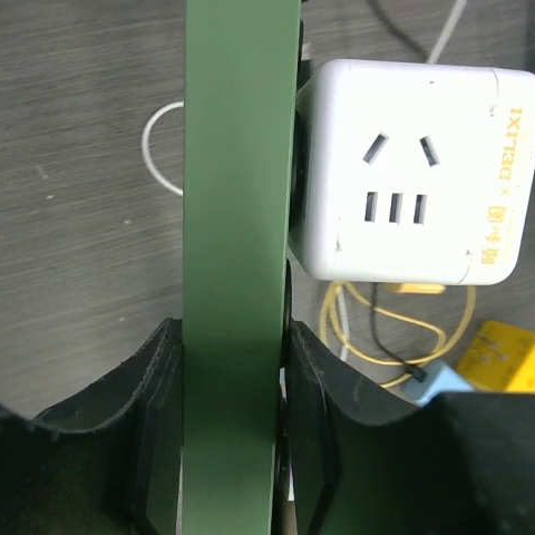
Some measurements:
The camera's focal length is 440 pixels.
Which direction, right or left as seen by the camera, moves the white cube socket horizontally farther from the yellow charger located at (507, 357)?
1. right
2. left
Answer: 2.
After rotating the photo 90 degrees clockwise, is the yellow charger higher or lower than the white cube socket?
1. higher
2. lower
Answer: 2.
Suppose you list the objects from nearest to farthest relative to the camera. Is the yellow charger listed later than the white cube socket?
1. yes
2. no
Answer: 1.
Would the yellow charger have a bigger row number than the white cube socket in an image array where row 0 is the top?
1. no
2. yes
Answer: 2.
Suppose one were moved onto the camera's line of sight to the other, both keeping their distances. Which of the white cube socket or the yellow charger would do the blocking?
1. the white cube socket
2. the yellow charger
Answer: 1.
